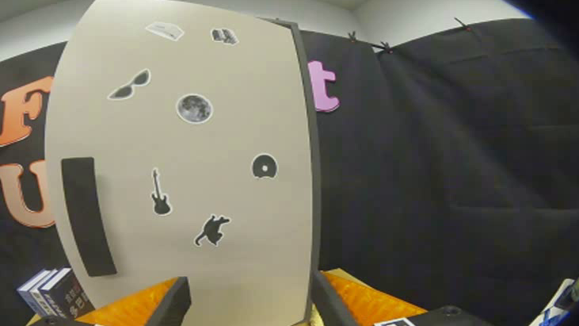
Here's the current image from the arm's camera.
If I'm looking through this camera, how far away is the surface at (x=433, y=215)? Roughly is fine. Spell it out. one hundred two centimetres
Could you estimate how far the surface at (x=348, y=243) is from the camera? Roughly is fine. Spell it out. one hundred seven centimetres
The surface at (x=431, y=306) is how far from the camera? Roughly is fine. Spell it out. ninety-one centimetres
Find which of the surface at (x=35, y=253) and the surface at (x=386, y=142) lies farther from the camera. the surface at (x=386, y=142)
